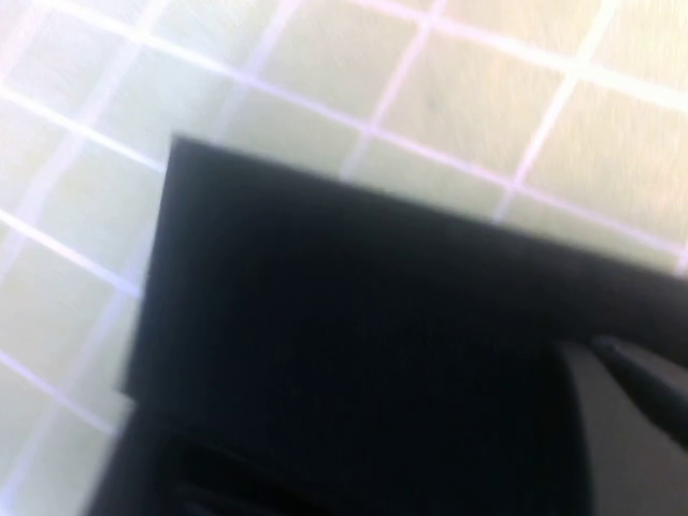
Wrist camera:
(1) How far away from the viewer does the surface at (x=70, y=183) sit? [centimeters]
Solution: roughly 23 cm
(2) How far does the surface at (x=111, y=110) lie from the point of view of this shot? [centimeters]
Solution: roughly 23 cm
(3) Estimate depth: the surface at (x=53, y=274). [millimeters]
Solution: roughly 224 mm
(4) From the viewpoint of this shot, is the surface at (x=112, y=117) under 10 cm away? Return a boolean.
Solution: false
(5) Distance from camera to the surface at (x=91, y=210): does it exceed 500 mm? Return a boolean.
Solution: false
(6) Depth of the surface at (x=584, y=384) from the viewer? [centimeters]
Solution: roughly 9 cm
